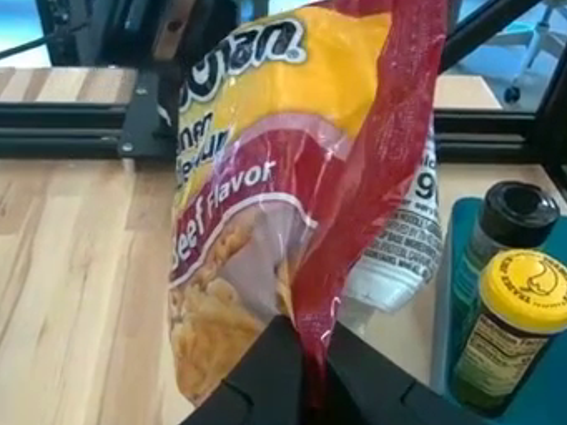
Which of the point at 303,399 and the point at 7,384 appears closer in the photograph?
the point at 303,399

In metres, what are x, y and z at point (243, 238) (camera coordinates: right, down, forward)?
(-0.008, 0.005, 0.107)

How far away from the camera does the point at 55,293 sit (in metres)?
0.40

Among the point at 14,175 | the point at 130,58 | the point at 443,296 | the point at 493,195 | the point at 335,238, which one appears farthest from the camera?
the point at 14,175

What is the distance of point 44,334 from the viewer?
14.46 inches

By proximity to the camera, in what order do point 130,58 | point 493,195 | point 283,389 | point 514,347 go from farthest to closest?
point 493,195, point 514,347, point 130,58, point 283,389

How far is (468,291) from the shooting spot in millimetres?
366

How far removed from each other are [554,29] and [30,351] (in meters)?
2.76

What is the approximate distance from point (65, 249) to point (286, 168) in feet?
1.22

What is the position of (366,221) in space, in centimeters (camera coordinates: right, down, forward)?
(1.5, 0.2, 9.9)

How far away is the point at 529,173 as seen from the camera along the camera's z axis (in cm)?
54.9

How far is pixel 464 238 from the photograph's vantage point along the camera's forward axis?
0.39 metres

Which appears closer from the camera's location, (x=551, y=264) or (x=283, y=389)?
(x=283, y=389)

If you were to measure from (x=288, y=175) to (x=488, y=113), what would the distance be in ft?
1.78

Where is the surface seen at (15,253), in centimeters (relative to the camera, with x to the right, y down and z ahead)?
(-21.7, 3.3, 42.5)

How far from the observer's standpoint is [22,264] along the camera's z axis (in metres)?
0.42

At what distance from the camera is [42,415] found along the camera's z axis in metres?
0.32

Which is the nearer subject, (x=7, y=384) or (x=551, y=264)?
(x=551, y=264)

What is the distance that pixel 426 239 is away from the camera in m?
0.12

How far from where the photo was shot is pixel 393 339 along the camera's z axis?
386 mm

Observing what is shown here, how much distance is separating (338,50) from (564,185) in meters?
0.50

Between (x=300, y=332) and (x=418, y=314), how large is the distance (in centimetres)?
33.3

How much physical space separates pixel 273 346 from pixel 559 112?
1.707 ft
